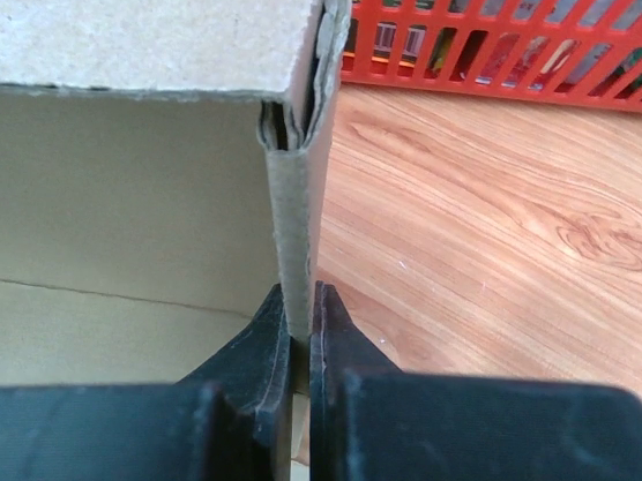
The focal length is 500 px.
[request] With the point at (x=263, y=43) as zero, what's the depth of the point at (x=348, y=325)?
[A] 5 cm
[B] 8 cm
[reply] A
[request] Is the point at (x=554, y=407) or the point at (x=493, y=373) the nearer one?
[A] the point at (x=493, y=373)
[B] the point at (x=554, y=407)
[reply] B
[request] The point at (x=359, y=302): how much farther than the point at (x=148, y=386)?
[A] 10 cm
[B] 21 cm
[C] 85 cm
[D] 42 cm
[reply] B
